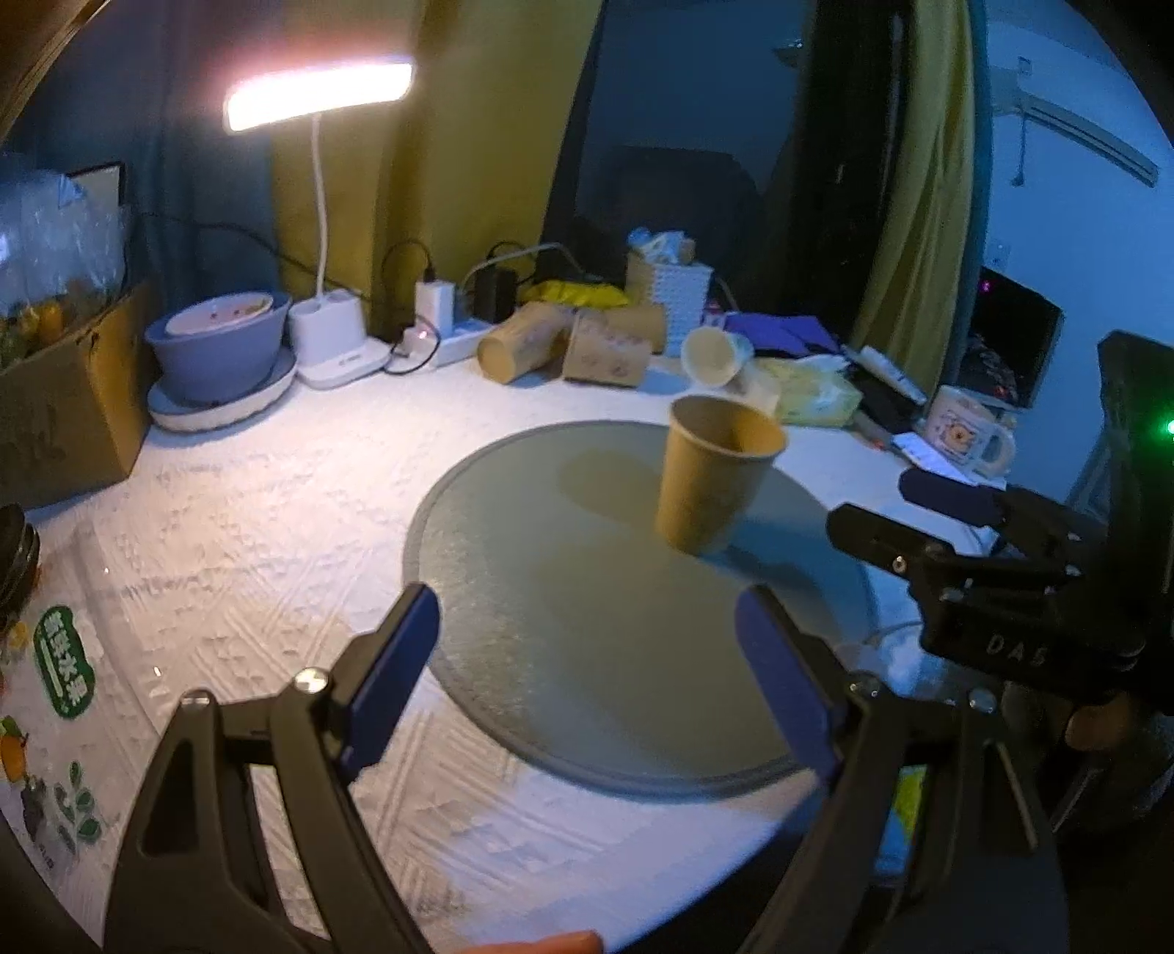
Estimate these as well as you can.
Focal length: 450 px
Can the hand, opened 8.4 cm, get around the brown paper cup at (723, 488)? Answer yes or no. Yes.
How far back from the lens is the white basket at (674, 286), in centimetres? Approximately 57 cm.
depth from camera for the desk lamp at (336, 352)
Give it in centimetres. I'd say 42 cm.
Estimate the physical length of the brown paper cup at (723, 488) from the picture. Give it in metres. That's around 0.09 m.
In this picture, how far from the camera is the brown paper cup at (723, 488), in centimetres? About 24 cm.
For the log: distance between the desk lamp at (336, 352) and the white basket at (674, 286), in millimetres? It comes to 439 mm.
